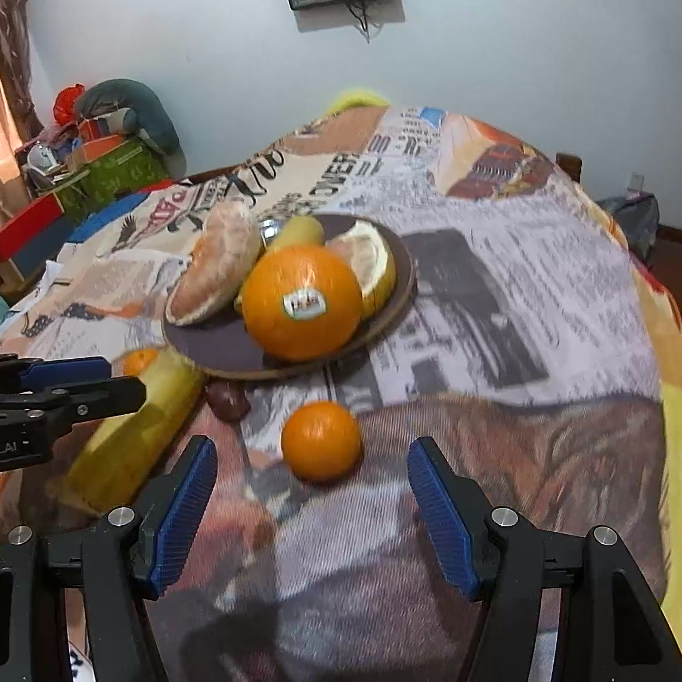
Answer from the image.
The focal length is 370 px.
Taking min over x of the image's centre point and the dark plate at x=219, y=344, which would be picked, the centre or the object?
the object

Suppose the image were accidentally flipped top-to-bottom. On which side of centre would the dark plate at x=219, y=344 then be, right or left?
left

